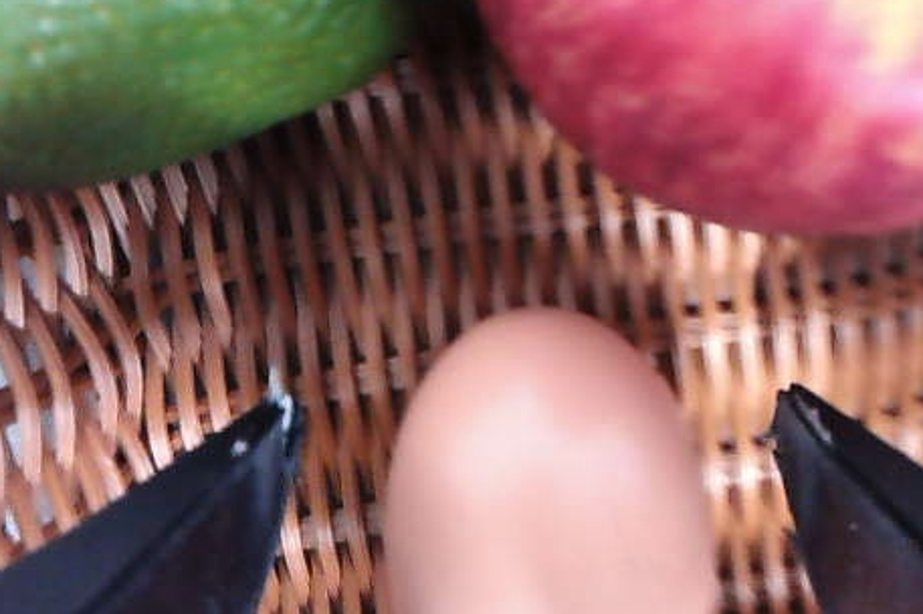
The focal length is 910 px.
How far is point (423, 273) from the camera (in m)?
0.144
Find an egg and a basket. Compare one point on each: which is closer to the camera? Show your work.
Egg: at (550, 530), depth ≈ 11.0 cm
Basket: at (69, 334), depth ≈ 14.0 cm
Compare the depths: 11.0 < 14.0
Closer to the camera: egg
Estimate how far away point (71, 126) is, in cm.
9.8
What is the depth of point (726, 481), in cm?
14.6
